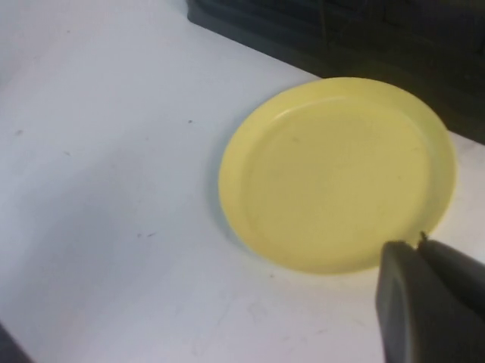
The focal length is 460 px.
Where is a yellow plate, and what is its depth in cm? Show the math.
Position in the image: (339, 169)
Opposite edges: (219, 175), (455, 175)
Span in pixels = 455 - 219 = 236 px
Physical span ≈ 19.1 cm
Depth = focal length * physical span / span in pixels = 460 * 19.1 / 236 = 37.2 cm
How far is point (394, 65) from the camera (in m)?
0.403
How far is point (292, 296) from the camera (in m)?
0.349
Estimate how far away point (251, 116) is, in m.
0.432
